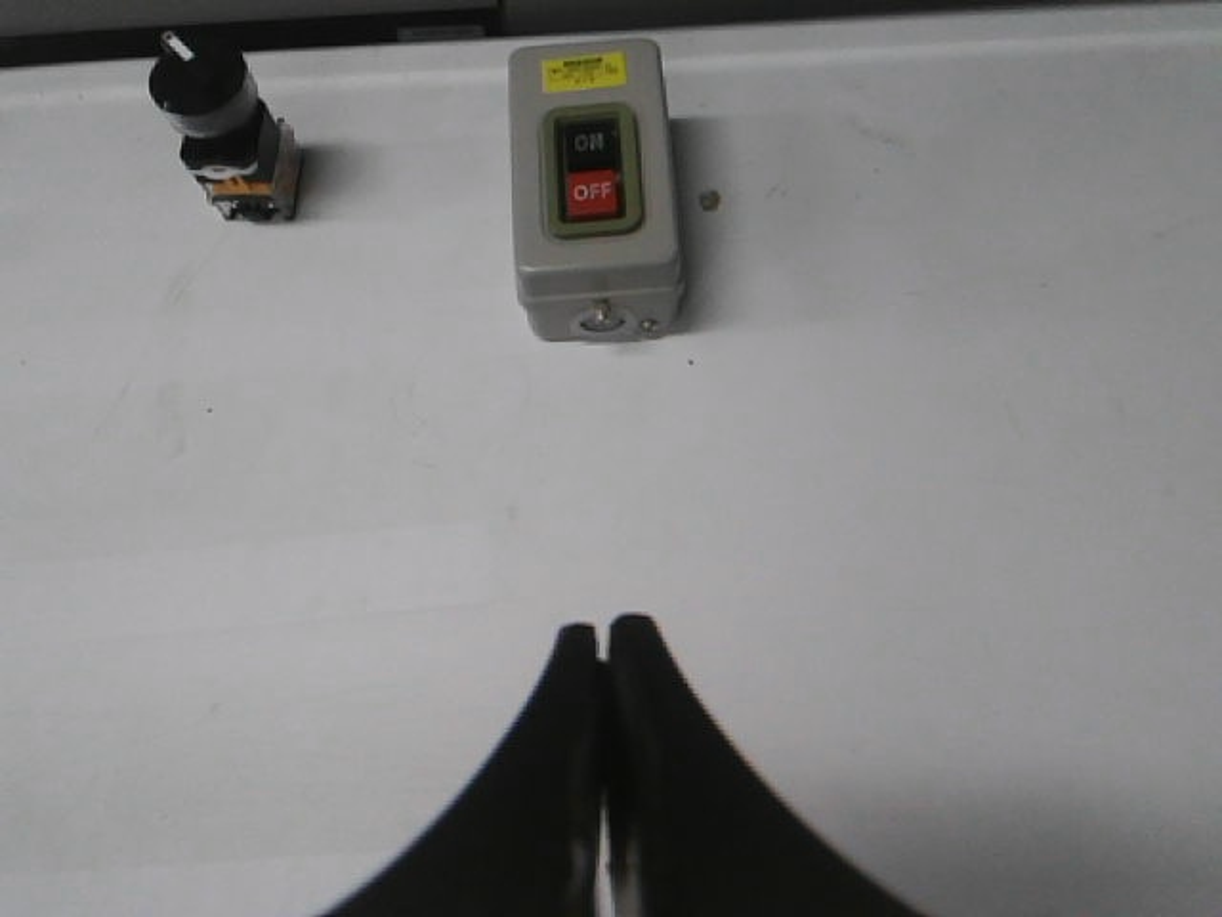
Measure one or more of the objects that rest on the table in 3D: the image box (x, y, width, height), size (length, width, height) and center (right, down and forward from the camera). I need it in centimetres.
1. gray switch box: [510, 38, 174, 302]; [10.0, 5.6, 5.3]; [-0.6, -9.8, 35.3] cm

